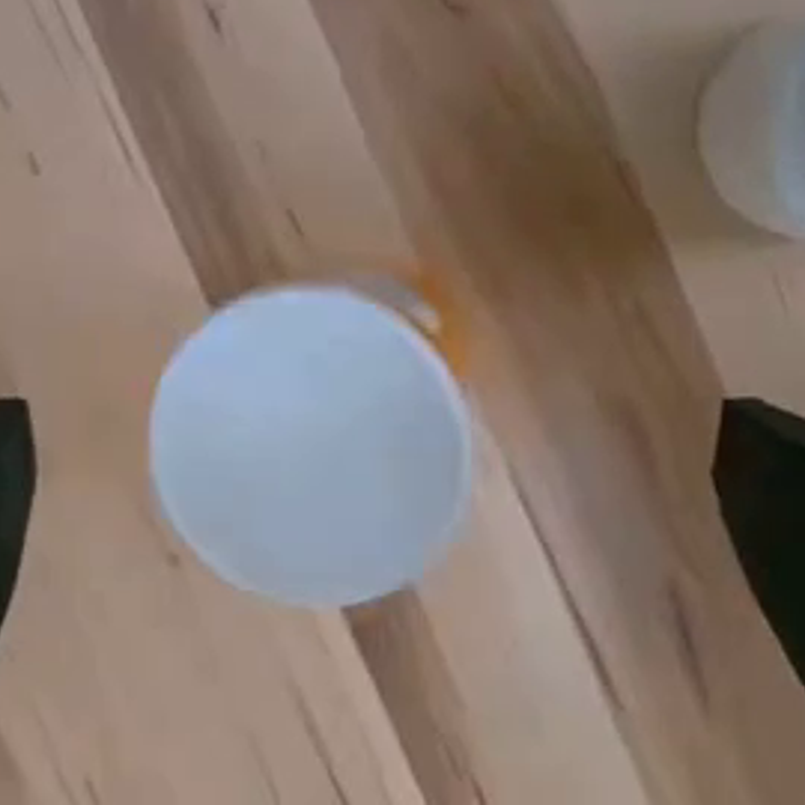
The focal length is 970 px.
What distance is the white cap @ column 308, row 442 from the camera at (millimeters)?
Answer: approx. 133 millimeters
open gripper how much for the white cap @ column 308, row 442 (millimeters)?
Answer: approx. 46 millimeters
